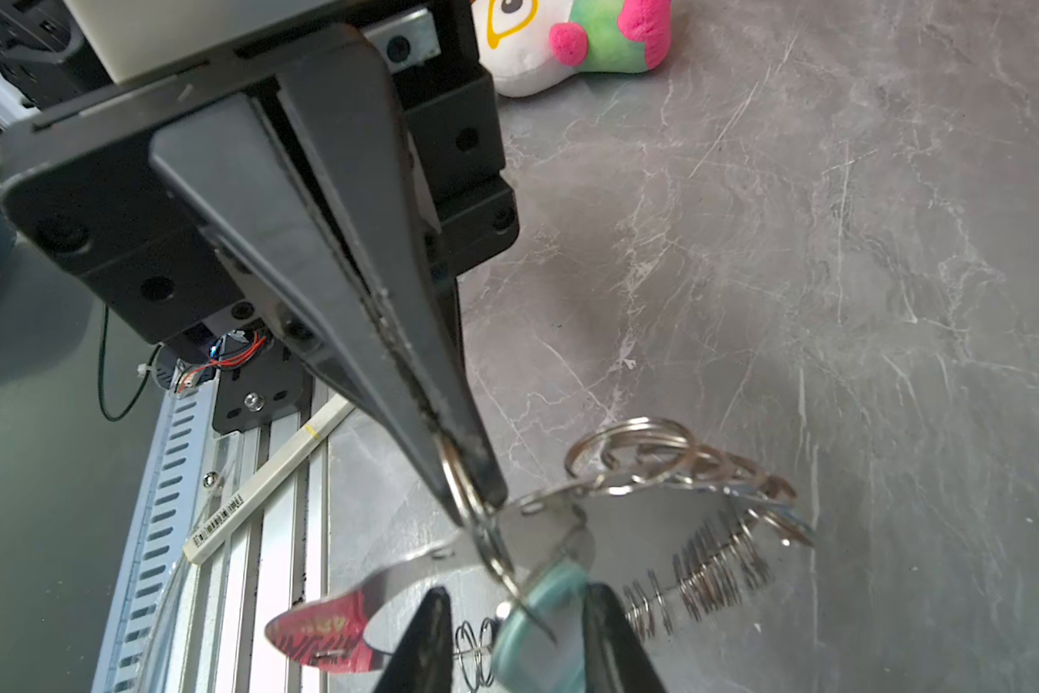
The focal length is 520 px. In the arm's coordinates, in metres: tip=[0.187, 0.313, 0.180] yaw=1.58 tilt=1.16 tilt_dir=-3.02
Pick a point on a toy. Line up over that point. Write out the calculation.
Toy: at (558, 28)
Spot straight below the gripper: (521, 614)
Error right in the image: about 0.005 m
Error up in the image: about 0.426 m
Image right, in the arm's axes = (cos(yaw), sin(yaw)) = (cos(1.58), sin(1.58)) = (-0.009, 1.000)
Image up, in the arm's axes = (-sin(yaw), cos(yaw)) = (-1.000, -0.009)
Move = error right * image right + error up * image up = 0.005 * (-0.009, 1.000) + 0.426 * (-1.000, -0.009) = (-0.426, 0.001) m
Target = tip + move = (0.187, 0.313) + (-0.426, 0.001) = (-0.239, 0.314) m
Length of the move = sqrt((-0.426)^2 + 0.001^2) = 0.426 m
Already lined up (within 0.02 m)? 0.426 >= 0.02, so no
